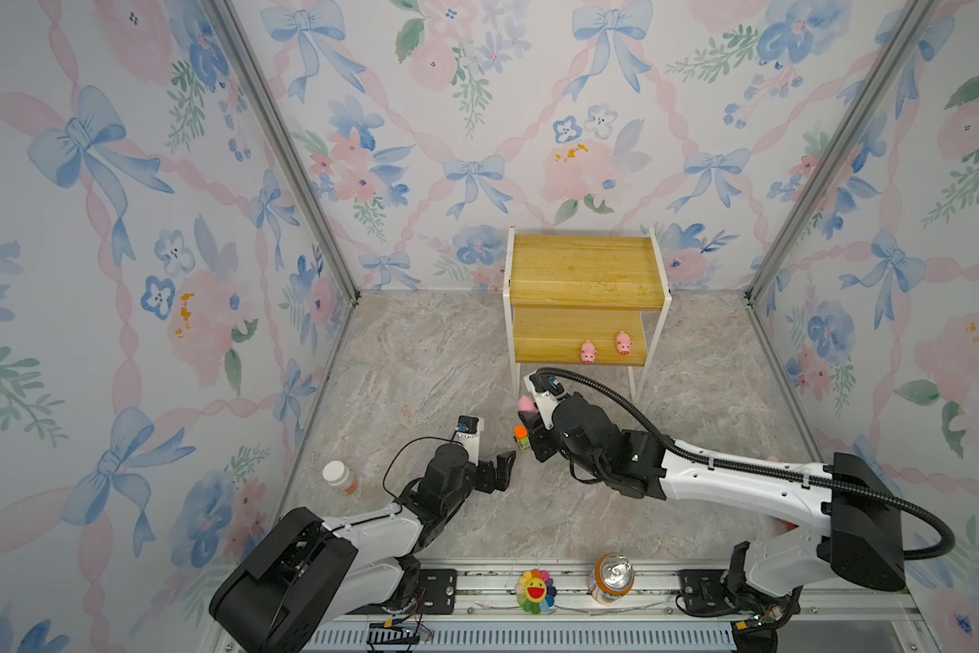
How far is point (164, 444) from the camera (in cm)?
61.3
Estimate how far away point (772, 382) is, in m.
1.046
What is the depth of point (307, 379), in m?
1.039
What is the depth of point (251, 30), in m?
0.761
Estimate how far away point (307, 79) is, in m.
0.820
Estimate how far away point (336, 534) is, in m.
0.481
